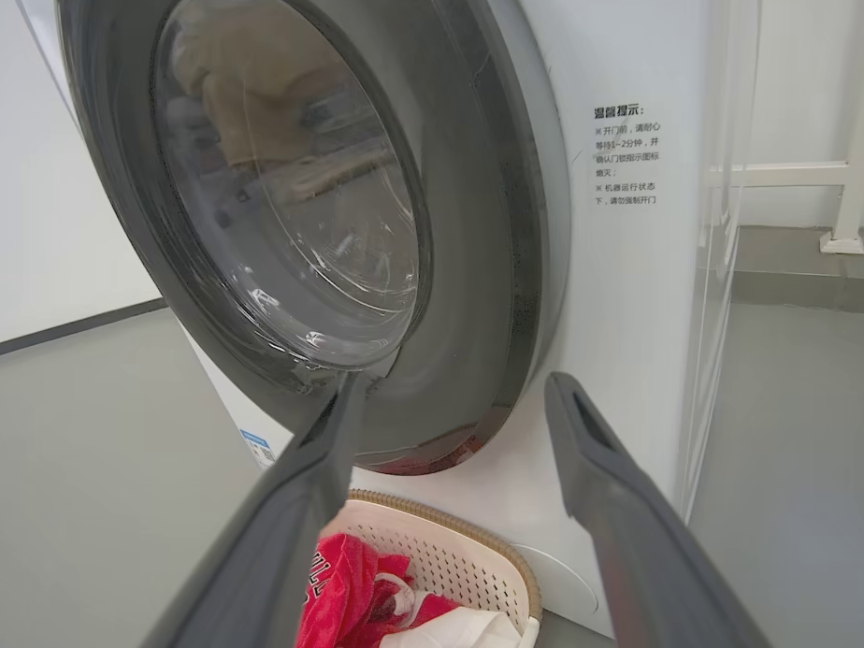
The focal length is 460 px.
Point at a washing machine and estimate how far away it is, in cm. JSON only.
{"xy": [416, 155], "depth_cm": 24.4}
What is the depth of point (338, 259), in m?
0.460
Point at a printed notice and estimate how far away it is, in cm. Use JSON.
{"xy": [628, 160], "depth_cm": 22.9}
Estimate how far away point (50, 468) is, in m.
0.930
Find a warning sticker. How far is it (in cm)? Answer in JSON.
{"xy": [258, 445], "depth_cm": 70.6}
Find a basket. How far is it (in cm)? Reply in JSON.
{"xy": [470, 569], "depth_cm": 48.8}
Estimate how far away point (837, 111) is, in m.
0.851
